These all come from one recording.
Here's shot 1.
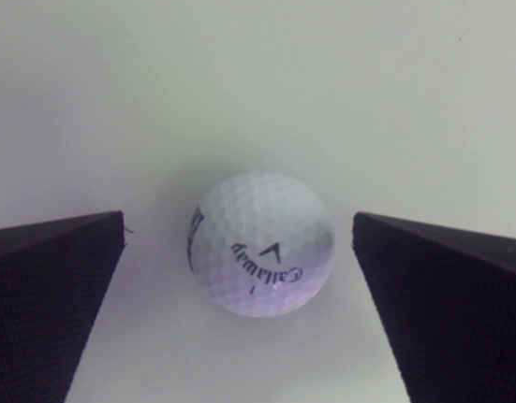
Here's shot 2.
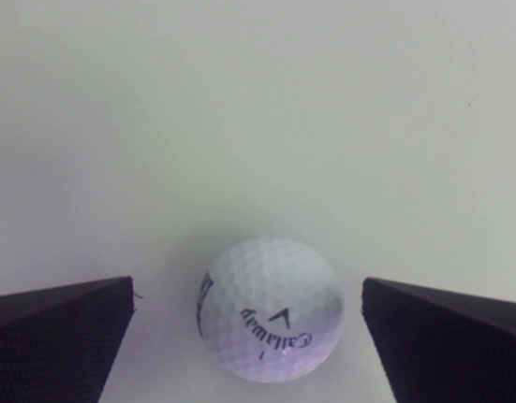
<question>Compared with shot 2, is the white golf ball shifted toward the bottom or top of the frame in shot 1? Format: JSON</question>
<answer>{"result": "top"}</answer>
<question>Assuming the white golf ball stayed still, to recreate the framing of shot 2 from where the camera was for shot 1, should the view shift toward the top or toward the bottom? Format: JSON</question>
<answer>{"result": "toward the top"}</answer>
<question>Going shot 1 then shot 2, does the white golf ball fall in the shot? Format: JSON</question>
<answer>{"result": "yes"}</answer>
